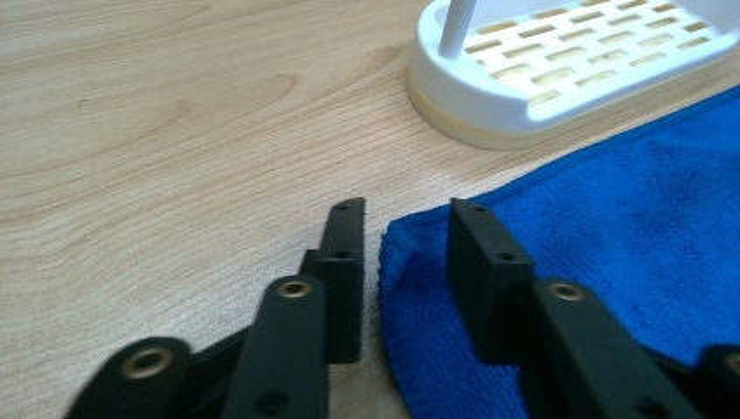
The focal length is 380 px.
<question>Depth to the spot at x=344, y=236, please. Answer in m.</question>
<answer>0.081 m</answer>
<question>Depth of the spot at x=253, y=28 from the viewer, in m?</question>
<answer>0.173 m</answer>
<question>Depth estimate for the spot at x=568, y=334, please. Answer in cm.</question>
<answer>5.9 cm</answer>
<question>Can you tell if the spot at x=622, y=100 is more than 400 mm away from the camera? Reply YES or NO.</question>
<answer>NO</answer>
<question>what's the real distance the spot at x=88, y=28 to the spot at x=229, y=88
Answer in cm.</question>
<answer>7.3 cm</answer>
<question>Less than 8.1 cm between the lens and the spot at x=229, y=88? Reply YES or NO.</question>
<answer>NO</answer>
